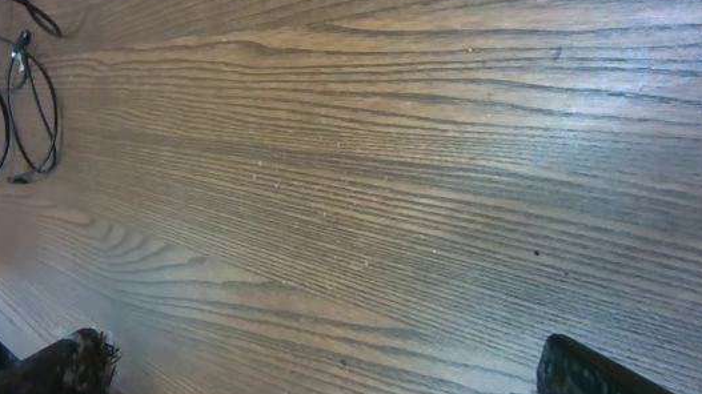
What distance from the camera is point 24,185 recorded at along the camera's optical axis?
1.697 ft

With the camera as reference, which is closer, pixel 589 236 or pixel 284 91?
pixel 589 236

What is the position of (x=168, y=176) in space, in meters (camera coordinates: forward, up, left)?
(0.345, 0.017, 0.149)

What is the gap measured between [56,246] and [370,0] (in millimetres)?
468

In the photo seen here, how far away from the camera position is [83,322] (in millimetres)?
472

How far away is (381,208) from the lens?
238 millimetres

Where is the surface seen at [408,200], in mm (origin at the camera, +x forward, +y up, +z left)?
(229, -2, -30)

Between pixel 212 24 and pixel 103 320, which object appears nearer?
pixel 212 24

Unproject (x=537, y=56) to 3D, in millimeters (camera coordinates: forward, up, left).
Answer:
(186, 60, -79)

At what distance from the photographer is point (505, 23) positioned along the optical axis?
0.628ft

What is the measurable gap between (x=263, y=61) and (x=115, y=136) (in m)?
0.197

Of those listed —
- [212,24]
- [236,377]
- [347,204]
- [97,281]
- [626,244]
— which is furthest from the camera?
[97,281]

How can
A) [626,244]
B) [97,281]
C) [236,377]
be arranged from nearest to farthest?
[626,244] < [236,377] < [97,281]

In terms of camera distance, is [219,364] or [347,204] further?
[219,364]

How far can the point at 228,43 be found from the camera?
0.287 meters

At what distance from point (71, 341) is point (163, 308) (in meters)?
0.320

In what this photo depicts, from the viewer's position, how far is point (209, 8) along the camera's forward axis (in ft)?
0.960

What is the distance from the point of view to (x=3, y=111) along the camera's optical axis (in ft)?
1.731

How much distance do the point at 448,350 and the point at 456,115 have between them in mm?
120

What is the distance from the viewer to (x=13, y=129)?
513 millimetres

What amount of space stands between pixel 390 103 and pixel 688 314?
15.4 cm

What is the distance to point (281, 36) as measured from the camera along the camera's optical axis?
26.1cm

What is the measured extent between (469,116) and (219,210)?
0.636ft
